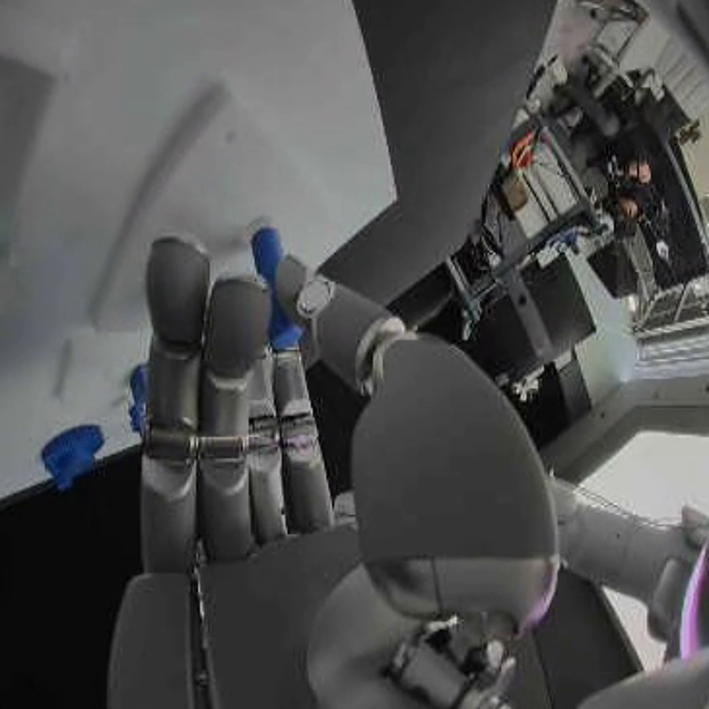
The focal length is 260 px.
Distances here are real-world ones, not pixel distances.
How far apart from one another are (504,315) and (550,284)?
231 mm

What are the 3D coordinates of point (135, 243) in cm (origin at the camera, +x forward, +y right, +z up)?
(7.8, -8.7, 3.8)

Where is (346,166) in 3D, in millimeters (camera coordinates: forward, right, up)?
(134, -3, 85)

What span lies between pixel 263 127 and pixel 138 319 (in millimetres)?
104

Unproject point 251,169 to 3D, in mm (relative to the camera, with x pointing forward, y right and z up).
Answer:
(96, -42, 64)

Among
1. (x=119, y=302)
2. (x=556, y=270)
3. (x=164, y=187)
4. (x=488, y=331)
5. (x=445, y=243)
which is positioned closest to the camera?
(x=164, y=187)

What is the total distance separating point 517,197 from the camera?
0.911 metres

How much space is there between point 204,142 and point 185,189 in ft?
0.057

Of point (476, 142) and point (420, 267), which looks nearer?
point (476, 142)

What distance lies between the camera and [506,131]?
0.639 ft

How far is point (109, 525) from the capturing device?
434mm

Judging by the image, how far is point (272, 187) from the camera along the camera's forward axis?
0.370ft

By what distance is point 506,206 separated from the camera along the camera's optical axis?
3.114 feet

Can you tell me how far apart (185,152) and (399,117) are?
11.6 centimetres

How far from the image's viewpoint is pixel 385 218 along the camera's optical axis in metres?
0.230

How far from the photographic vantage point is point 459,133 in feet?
0.556

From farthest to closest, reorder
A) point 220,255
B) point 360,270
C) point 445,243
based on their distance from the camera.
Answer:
point 445,243 → point 360,270 → point 220,255

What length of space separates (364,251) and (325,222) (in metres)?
0.103

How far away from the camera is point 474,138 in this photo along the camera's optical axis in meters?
0.185

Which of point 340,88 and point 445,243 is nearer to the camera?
point 340,88

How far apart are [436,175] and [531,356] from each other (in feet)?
3.400

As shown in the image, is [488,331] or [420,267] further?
[488,331]

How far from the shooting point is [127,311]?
0.101 metres
